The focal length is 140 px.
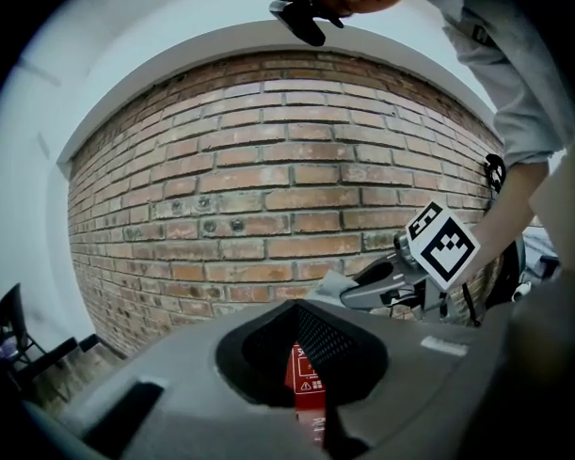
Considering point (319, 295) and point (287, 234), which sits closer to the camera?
point (319, 295)

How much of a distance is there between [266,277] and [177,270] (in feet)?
0.89

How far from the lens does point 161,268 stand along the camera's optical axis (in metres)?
0.35

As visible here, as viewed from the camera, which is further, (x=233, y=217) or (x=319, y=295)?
(x=233, y=217)

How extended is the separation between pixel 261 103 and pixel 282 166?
0.21m

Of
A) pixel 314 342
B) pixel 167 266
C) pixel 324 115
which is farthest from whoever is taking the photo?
pixel 167 266

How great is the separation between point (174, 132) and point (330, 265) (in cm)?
60.9

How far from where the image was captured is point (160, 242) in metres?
0.34

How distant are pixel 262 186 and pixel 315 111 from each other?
0.850ft

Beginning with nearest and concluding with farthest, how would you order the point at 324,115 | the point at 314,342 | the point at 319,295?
1. the point at 314,342
2. the point at 319,295
3. the point at 324,115

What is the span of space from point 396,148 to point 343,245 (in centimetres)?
33.5

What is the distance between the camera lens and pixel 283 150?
326 mm

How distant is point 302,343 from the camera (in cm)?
9.0

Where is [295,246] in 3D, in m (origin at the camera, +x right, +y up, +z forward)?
(0.018, -0.041, 0.339)

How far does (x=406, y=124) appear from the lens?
12.31 inches

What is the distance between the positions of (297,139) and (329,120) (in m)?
0.11

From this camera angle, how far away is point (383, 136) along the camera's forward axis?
0.32 m

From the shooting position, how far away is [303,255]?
13.36 inches

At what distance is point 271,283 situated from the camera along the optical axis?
34.7cm

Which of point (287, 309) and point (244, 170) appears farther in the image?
point (244, 170)

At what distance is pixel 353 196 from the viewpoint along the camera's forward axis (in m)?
0.33

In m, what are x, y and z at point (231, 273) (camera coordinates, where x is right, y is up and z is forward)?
(-0.146, -0.112, 0.344)

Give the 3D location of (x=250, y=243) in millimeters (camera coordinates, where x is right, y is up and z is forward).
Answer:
(-90, -32, 340)
